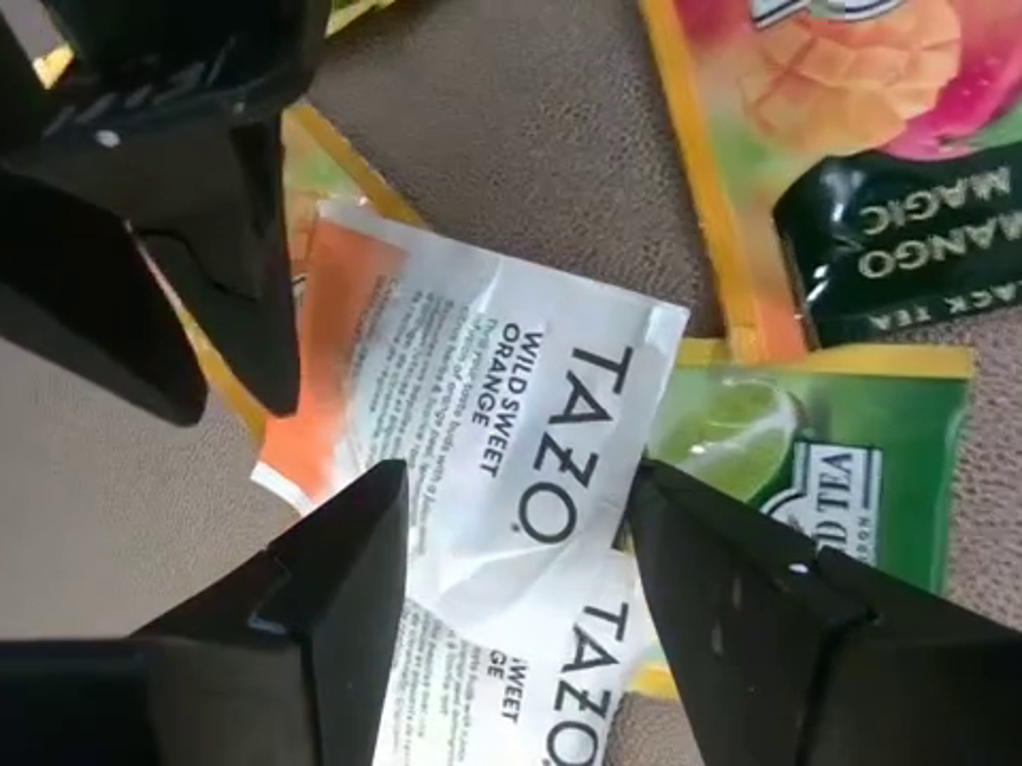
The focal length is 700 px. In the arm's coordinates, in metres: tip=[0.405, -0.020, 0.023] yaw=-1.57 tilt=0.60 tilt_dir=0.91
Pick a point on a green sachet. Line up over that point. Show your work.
Green sachet: at (818, 437)
Where the gripper would land: (545, 494)
Offset right in the picture ≈ 0.040 m
Offset up in the picture ≈ 0.009 m
Picture right, in the arm's axes = (cos(yaw), sin(yaw)) = (cos(-1.57), sin(-1.57)) = (0.001, -1.000)
Picture up, in the arm's axes = (-sin(yaw), cos(yaw)) = (1.000, 0.001)
Move = offset right × picture right + offset up × picture up = 0.040 × (0.001, -1.000) + 0.009 × (1.000, 0.001) = (0.009, -0.040) m
New position = tip + move = (0.405, -0.020) + (0.009, -0.040) = (0.414, -0.060) m
Length of the move = √(0.009² + (-0.040)²) = 0.041 m
Lined up before the move (within 0.02 m)? 0.041 ≥ 0.02, so no
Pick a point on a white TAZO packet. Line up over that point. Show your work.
White TAZO packet: at (486, 362)
Where the gripper would land: (545, 494)
Offset right in the picture ≈ -0.010 m
Offset up in the picture ≈ 0.022 m
Picture right, in the arm's axes = (cos(yaw), sin(yaw)) = (cos(-1.57), sin(-1.57)) = (0.001, -1.000)
Picture up, in the arm's axes = (-sin(yaw), cos(yaw)) = (1.000, 0.001)
Move = offset right × picture right + offset up × picture up = -0.010 × (0.001, -1.000) + 0.022 × (1.000, 0.001) = (0.022, 0.010) m
New position = tip + move = (0.405, -0.020) + (0.022, 0.010) = (0.427, -0.010) m
Length of the move = √(0.022² + 0.010²) = 0.024 m
Lined up before the move (within 0.02 m)? 0.024 ≥ 0.02, so no
